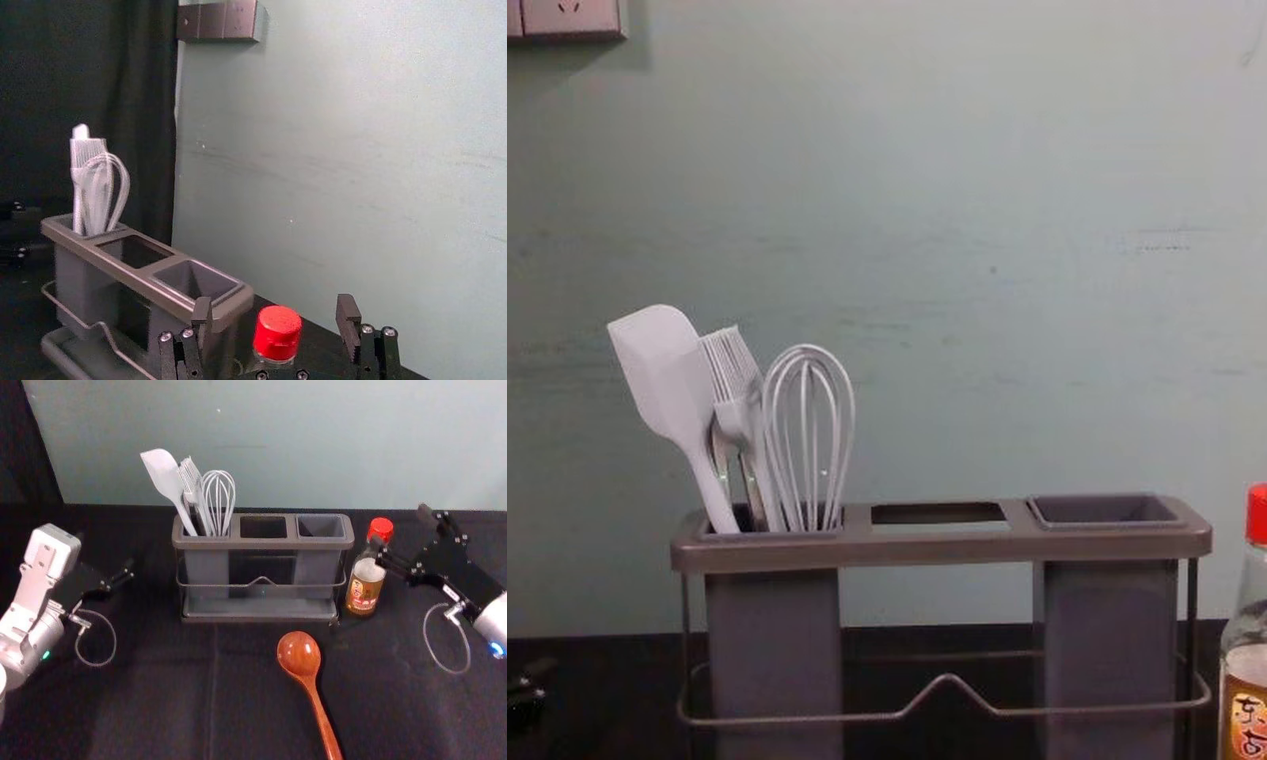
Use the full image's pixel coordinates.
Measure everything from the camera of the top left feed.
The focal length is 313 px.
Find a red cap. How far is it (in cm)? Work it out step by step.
Pixel: (277, 333)
Edge pixels: (255, 331), (299, 338)
Apparent size = sqrt((299 - 255)**2 + (338 - 331)**2) = 45 px
Physical size ~ 3.0 cm
Distance from the camera = focal length * physical size / apparent size = 313 * 3.0 / 45 = 20.9 cm
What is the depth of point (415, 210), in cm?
65.4
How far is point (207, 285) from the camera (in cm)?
27.6
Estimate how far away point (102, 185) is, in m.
0.330
